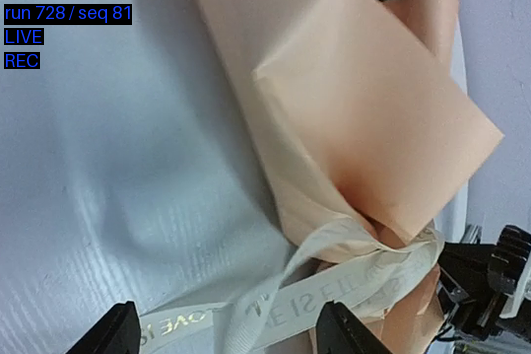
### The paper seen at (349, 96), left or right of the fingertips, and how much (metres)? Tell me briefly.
0.046 m to the right or so.

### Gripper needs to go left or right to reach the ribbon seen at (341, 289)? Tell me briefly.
Right, no doubt.

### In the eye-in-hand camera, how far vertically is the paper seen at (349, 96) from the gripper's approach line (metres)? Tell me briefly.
Looks like 0.051 m up.

